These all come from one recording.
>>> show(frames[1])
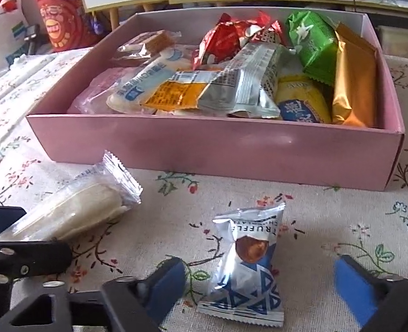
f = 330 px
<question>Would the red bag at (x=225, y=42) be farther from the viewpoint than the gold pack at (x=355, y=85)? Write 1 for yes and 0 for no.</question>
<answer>1</answer>
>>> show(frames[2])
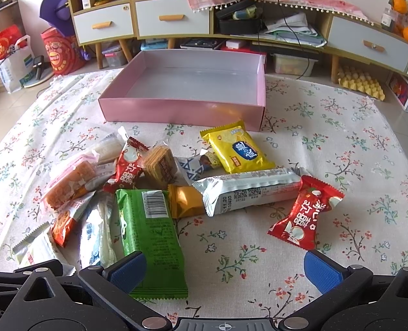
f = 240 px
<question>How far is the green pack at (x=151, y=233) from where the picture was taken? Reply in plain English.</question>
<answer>That's 19.9 cm.</answer>
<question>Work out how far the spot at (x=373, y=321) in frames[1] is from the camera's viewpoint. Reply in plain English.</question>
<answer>It's roughly 6.3 cm from the lens.</answer>
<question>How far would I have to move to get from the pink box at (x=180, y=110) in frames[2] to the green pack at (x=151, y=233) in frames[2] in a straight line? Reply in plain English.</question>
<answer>~19.7 cm</answer>
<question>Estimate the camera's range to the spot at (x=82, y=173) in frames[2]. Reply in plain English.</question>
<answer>That's 25.7 cm.</answer>
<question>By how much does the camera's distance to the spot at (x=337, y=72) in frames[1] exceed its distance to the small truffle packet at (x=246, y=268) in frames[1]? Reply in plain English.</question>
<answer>5.9 cm behind.</answer>
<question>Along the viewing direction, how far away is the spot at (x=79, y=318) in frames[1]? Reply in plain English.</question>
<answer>Its depth is about 8.0 cm.</answer>
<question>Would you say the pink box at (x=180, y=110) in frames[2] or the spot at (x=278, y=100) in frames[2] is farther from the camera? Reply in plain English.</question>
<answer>The spot at (x=278, y=100) in frames[2].</answer>
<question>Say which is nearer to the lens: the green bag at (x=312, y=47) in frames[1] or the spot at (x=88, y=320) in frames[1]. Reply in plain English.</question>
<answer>The spot at (x=88, y=320) in frames[1], by the look of it.</answer>
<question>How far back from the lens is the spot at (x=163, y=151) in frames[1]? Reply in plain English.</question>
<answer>Roughly 20.8 cm.</answer>
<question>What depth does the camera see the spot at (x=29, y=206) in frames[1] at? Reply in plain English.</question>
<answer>It's about 22.1 cm away.</answer>
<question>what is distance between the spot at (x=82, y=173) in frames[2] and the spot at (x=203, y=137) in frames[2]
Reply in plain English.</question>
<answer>Just about 16.2 cm.</answer>
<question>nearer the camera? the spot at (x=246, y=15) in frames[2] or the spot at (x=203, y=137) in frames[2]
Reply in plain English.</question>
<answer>The spot at (x=203, y=137) in frames[2] sits closer.</answer>
